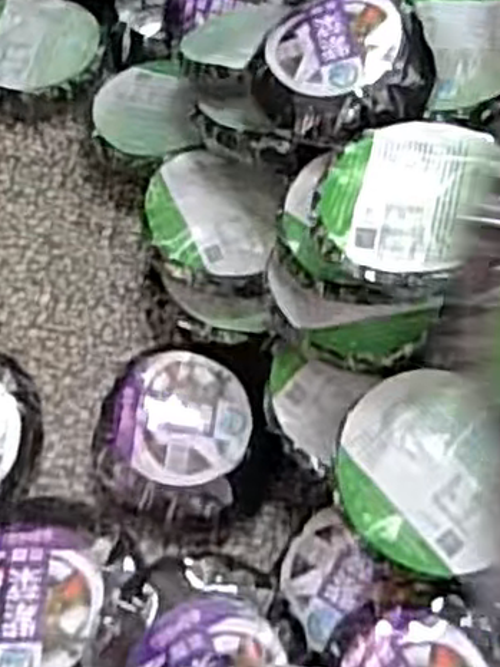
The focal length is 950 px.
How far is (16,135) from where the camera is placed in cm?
103.1

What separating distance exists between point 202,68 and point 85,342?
286mm

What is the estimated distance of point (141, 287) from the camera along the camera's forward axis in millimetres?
958

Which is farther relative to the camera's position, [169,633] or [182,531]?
[182,531]

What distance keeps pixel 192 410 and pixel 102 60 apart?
16.97 inches

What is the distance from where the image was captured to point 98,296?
951 mm

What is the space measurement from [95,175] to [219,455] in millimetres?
351

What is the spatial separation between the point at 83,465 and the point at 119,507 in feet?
0.178

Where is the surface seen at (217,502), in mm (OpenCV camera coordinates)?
(-27, 138, 832)

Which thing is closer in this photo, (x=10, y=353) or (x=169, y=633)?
(x=169, y=633)

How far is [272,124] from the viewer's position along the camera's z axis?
85.3cm

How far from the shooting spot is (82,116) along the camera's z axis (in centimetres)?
103.5

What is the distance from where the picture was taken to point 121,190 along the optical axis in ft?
3.296

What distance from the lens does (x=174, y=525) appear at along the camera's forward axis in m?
0.845

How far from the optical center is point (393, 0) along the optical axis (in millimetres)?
816

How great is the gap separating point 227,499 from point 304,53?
0.387 metres

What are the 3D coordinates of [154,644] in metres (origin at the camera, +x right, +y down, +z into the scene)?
(-0.069, 0.219, 0.731)

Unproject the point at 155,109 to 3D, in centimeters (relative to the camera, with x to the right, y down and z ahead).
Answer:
(-10.1, -23.9, 100.0)

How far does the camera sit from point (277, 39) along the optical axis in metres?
0.825
